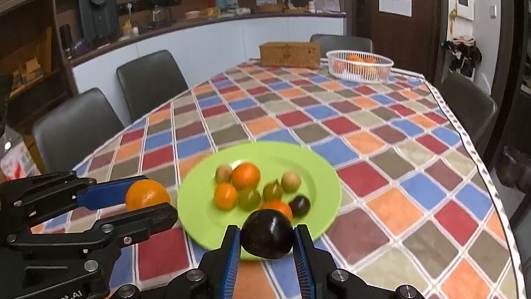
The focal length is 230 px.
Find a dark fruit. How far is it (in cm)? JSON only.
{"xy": [266, 232], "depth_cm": 10.9}
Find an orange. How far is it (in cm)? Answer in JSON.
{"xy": [143, 194], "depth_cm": 13.2}
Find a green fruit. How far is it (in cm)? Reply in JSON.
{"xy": [272, 190], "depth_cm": 28.9}
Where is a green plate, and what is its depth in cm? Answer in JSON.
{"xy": [203, 221], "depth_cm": 27.3}
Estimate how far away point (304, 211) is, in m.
0.27
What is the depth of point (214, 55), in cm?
155.2
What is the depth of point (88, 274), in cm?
6.5
